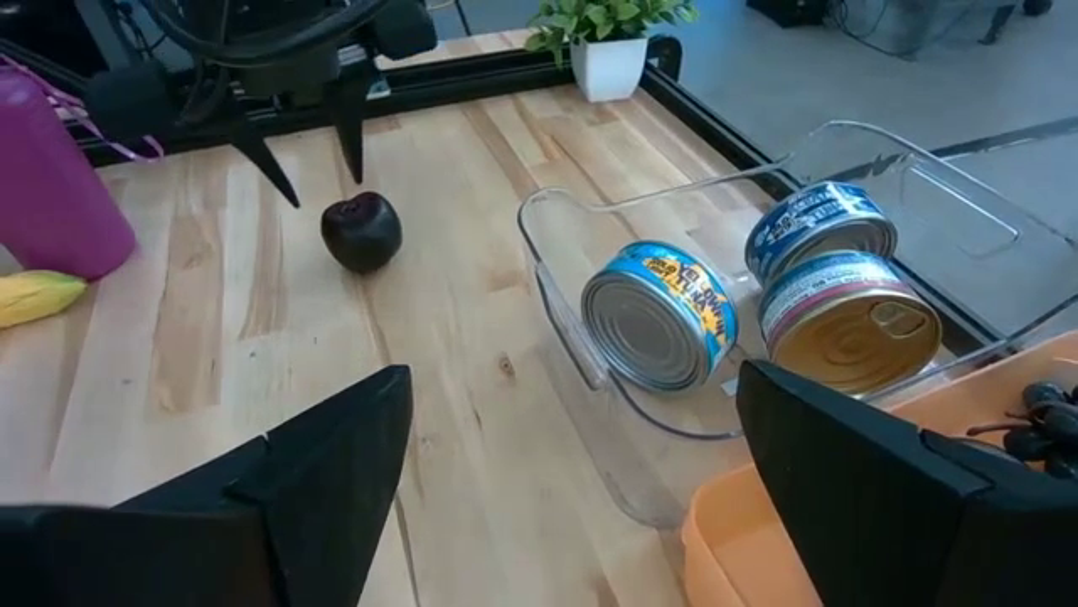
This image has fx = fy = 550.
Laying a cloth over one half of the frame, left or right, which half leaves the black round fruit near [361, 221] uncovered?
Right.

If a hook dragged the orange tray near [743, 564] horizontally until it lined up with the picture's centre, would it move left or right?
Left.

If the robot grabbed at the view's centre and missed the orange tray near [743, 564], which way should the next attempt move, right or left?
Right.

